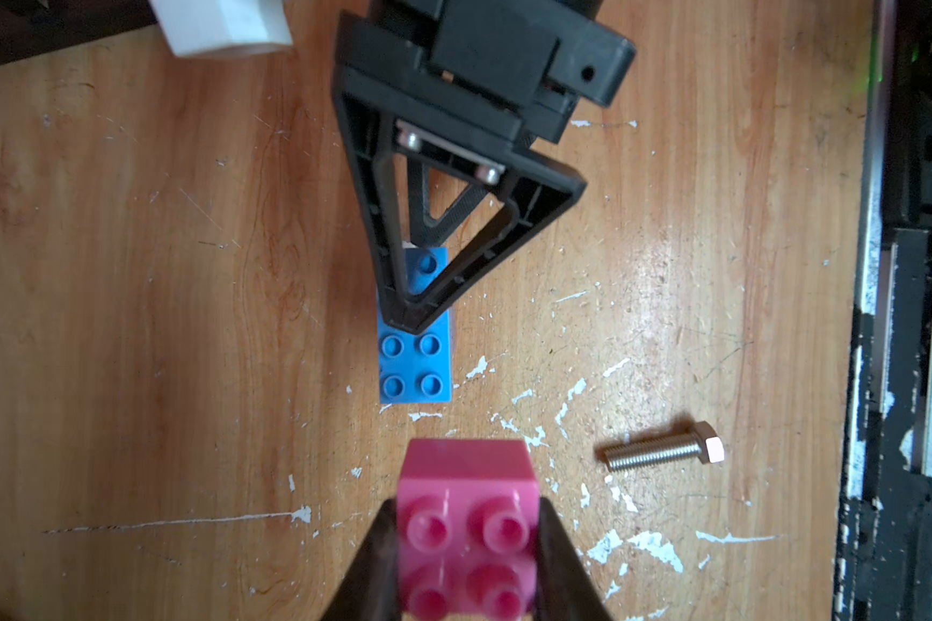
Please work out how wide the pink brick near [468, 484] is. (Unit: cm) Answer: I'd estimate 3 centimeters.
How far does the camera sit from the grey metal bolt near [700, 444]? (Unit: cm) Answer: It's 22 centimeters away.
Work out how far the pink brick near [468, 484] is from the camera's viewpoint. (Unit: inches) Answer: Maybe 3 inches.
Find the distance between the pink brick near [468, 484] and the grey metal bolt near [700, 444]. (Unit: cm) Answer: They're about 20 centimeters apart.
